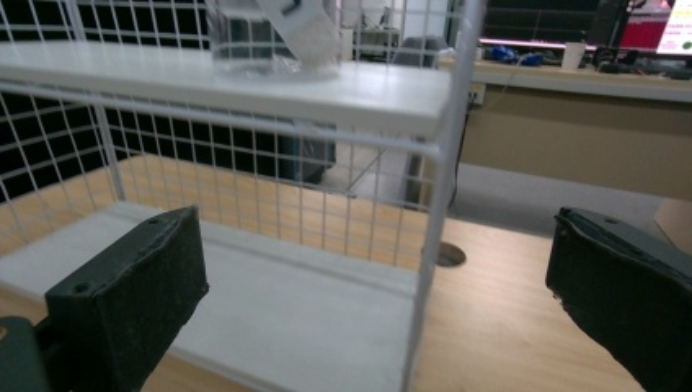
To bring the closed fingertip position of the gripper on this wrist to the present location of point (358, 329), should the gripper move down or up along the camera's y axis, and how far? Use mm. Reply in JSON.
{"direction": "down", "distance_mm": 97}

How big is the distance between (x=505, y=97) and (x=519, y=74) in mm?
100

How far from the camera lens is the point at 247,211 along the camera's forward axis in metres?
0.467

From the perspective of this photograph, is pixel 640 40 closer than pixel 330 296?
No

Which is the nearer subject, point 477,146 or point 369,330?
point 369,330

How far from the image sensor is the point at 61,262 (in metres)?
0.338

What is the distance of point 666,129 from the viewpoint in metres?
1.298

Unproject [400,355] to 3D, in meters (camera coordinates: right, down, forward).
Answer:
(0.040, 0.115, 0.254)

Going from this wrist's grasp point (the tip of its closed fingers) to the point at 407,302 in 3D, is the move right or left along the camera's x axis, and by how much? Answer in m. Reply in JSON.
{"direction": "right", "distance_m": 0.043}

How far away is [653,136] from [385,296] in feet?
5.056

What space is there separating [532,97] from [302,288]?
1.435 metres

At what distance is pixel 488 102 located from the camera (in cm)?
147.7

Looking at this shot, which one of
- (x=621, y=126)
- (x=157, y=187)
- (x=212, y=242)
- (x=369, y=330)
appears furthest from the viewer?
(x=621, y=126)

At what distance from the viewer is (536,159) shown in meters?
1.498

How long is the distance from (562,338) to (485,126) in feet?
4.467

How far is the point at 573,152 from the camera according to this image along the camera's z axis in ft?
4.717

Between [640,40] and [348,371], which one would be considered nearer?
[348,371]

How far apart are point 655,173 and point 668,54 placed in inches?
23.08

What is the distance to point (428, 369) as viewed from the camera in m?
0.264

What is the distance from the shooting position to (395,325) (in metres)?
0.277

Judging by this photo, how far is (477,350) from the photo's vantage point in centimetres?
28.0

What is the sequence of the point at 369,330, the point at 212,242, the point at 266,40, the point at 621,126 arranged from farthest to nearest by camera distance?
the point at 621,126 → the point at 212,242 → the point at 369,330 → the point at 266,40

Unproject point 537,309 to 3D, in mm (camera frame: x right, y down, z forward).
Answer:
(175, 104, 322)

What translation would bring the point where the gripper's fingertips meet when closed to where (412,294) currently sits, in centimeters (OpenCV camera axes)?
(4.9, 8.0, 19.7)

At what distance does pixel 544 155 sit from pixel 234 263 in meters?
1.498

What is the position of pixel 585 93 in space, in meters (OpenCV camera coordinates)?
(0.916, -0.389, 1.346)

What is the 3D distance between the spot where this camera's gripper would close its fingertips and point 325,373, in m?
0.173
